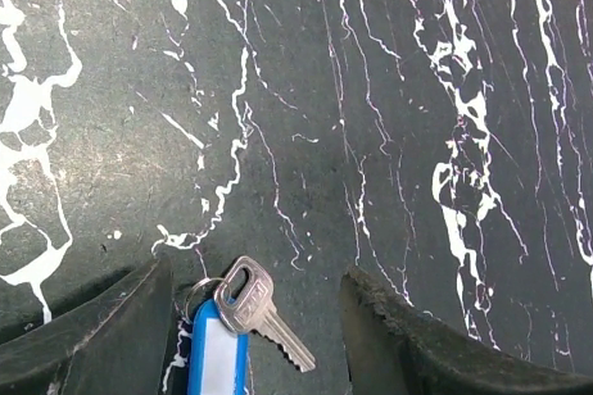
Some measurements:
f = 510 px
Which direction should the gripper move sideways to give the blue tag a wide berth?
right

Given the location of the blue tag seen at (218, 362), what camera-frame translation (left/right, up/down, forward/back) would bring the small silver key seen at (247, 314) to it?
left 0.009 m / down 0.014 m / back 0.006 m

